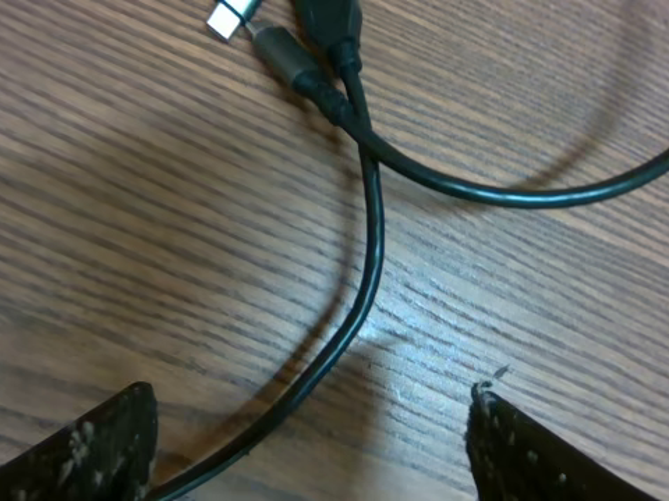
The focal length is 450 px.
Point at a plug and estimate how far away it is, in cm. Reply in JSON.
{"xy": [325, 25], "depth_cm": 12.9}
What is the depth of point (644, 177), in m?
0.13
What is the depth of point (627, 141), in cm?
15.2
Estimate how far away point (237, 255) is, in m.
0.13
